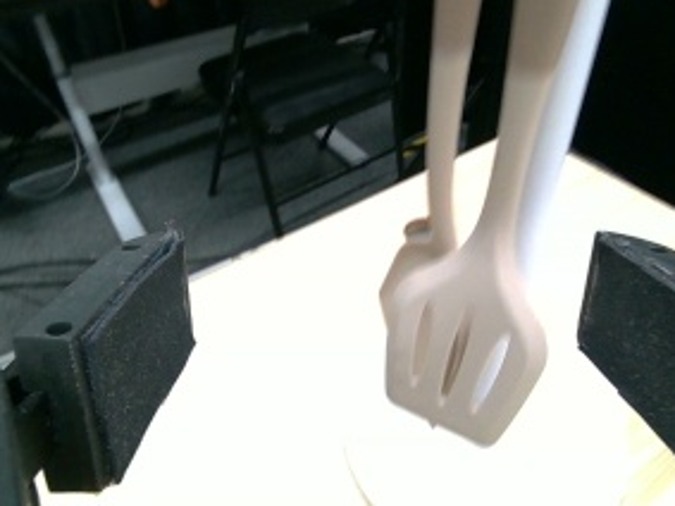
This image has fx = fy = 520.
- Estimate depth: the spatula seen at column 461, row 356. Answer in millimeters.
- approximately 253mm
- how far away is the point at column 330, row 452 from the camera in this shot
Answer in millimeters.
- approximately 385mm
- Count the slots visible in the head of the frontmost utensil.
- Three slots
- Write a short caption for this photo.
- Beige kitchen utensils hang above a bright white tabletop between two dark gripper jaws.
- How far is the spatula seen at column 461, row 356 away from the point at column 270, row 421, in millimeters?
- approximately 206mm
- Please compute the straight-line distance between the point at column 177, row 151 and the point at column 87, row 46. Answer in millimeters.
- approximately 421mm
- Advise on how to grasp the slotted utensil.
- Close the jaws gently around its narrow handle, taking care not to knock the utensils beside it.
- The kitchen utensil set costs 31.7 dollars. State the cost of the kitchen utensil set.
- The kitchen utensil set costs 31.7 dollars.
